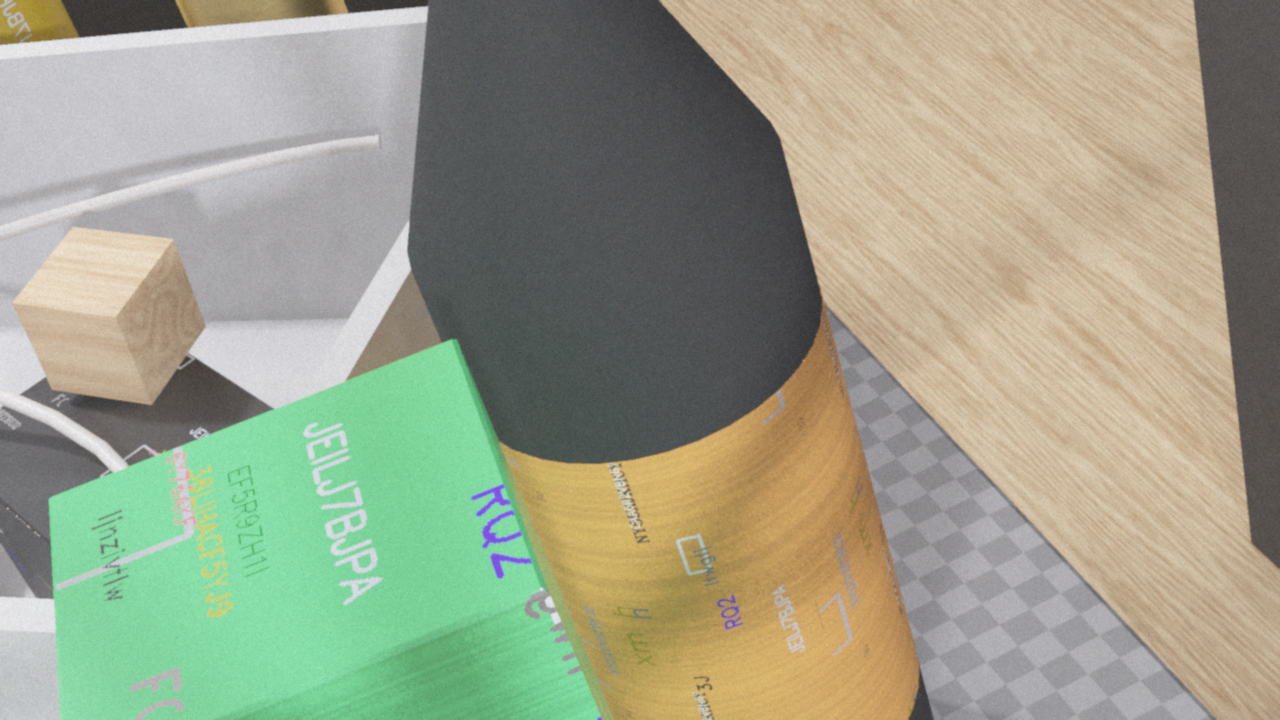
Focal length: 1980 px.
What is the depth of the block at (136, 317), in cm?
58.1
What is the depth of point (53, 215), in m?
0.61
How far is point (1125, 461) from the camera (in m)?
1.42
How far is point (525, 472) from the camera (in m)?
0.39
